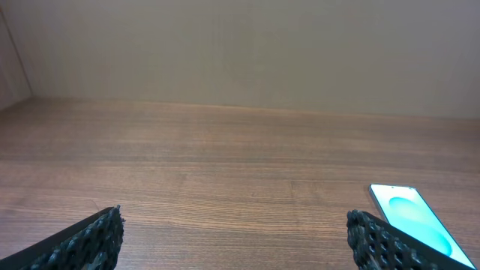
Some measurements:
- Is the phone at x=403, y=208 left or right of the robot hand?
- Pretty sure it's right.
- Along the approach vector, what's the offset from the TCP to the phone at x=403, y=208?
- Something like 18.3 centimetres.
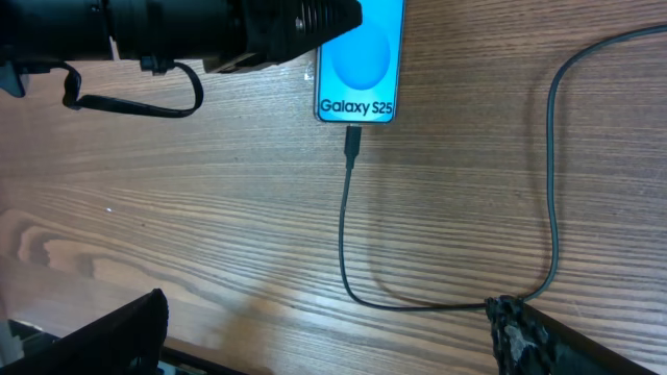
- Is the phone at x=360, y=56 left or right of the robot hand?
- Pretty sure it's right.
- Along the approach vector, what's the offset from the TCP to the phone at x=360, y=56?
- Something like 19.9 centimetres.
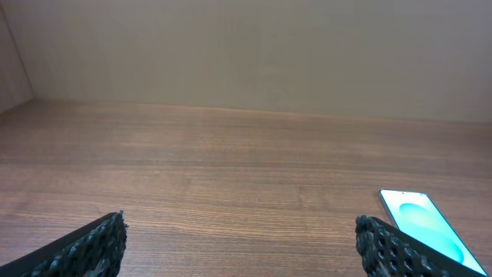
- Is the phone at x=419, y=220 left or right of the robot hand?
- Pretty sure it's right.
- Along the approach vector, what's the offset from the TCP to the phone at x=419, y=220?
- Something like 17.3 centimetres.
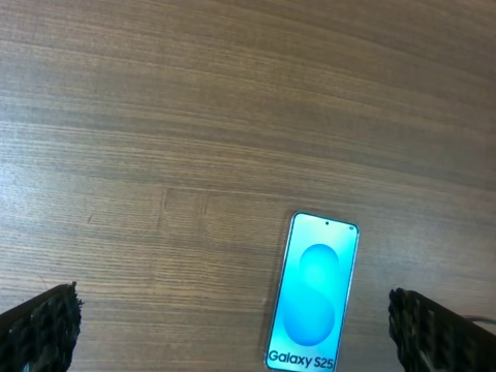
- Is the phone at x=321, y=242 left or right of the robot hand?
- Pretty sure it's right.
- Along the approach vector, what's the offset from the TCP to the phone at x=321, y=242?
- Something like 19.4 centimetres.
